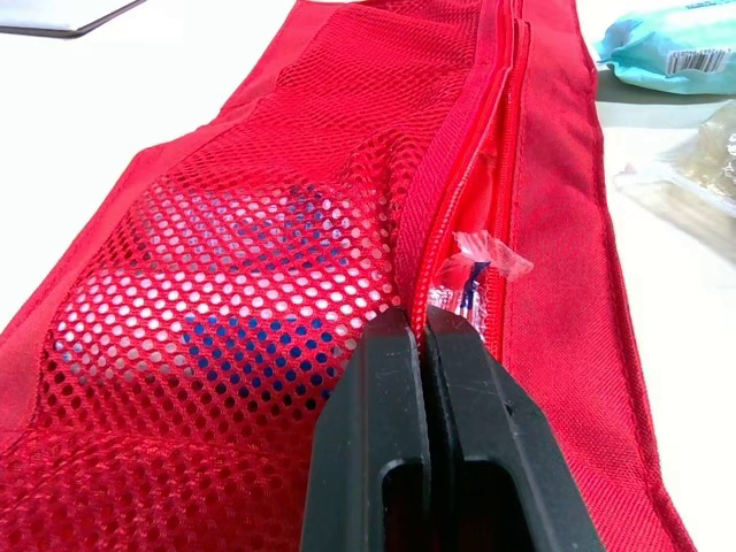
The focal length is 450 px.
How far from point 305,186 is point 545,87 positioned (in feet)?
0.418

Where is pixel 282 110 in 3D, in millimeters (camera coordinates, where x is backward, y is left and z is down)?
(-176, 34, -67)

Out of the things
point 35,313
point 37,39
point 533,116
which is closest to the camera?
point 35,313

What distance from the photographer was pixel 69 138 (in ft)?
0.743

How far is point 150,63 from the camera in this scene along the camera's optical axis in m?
0.290

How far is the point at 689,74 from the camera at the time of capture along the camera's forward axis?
0.204m

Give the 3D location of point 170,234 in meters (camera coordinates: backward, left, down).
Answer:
(-0.129, 0.057, -0.013)

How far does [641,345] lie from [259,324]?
0.099m

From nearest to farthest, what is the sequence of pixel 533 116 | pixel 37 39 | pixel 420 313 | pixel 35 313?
pixel 420 313 → pixel 35 313 → pixel 533 116 → pixel 37 39

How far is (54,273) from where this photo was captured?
145 mm

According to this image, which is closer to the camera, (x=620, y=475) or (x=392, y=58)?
(x=620, y=475)

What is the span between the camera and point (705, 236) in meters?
0.144

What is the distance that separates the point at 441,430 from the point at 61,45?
0.423 m

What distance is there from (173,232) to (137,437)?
0.057 m

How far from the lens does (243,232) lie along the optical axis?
0.124 m

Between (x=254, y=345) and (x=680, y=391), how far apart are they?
0.338 feet

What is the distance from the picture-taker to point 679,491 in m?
0.094

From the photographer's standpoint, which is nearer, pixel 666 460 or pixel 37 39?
pixel 666 460

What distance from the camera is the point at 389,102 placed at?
165mm

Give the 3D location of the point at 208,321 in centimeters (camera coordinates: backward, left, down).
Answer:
(-10.8, 3.9, 1.0)

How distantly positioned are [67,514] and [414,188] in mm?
105

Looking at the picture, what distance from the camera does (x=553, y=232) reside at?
14.4 cm
